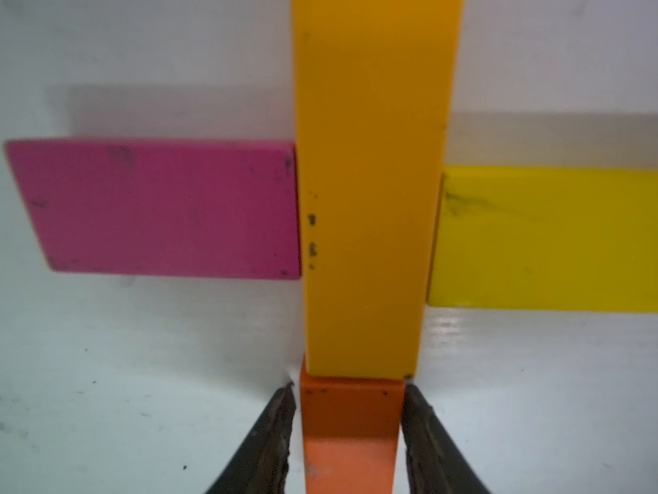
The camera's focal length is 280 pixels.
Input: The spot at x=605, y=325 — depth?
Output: 0.077m.
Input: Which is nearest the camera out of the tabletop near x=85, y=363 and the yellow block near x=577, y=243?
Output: The yellow block.
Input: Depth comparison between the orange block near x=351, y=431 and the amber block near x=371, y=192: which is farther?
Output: The orange block.
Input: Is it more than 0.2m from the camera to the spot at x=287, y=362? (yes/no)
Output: No.
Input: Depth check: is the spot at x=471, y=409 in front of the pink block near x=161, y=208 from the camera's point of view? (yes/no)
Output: No.
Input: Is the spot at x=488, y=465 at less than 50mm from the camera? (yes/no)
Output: No.
